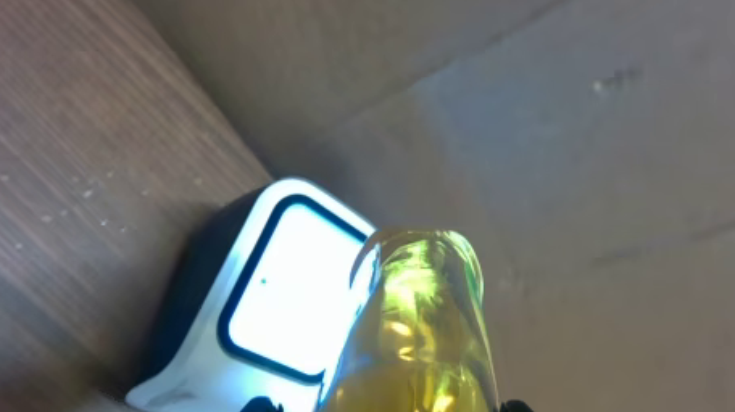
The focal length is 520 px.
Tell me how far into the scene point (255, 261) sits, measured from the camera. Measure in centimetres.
24.4 cm
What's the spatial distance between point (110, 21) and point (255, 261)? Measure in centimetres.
17.9 cm
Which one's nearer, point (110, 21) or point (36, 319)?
point (36, 319)
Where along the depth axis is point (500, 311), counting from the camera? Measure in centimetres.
35.8 cm
